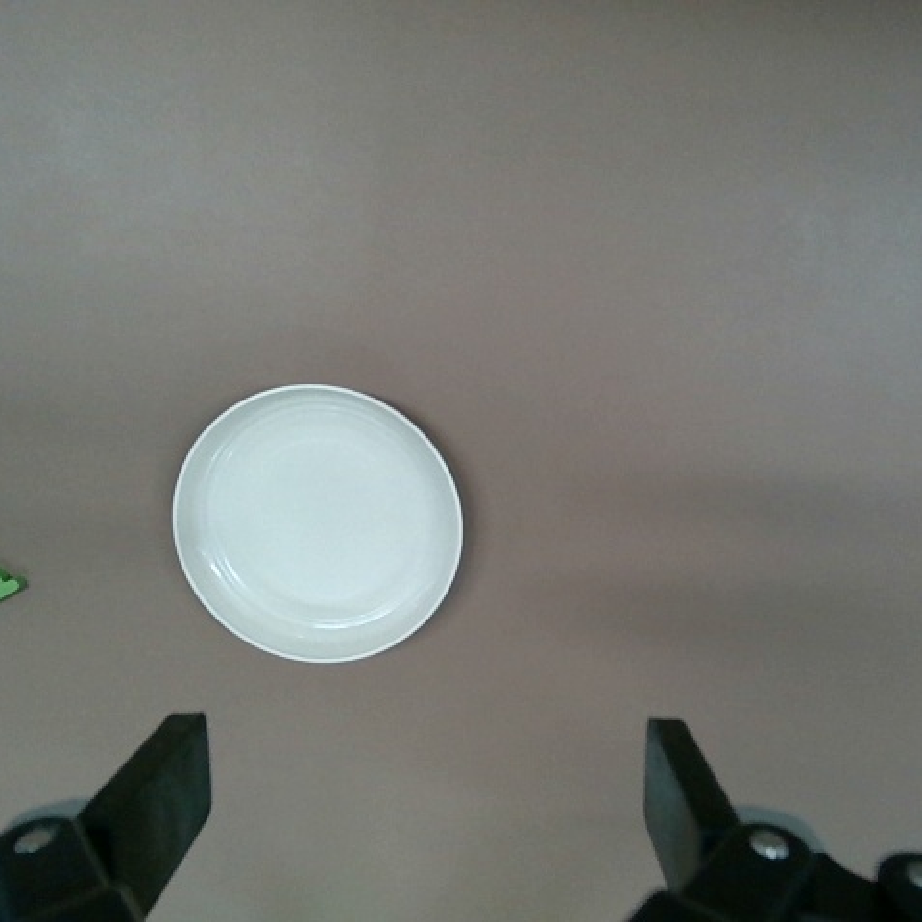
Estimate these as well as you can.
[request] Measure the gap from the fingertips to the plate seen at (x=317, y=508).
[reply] 37.8 centimetres.
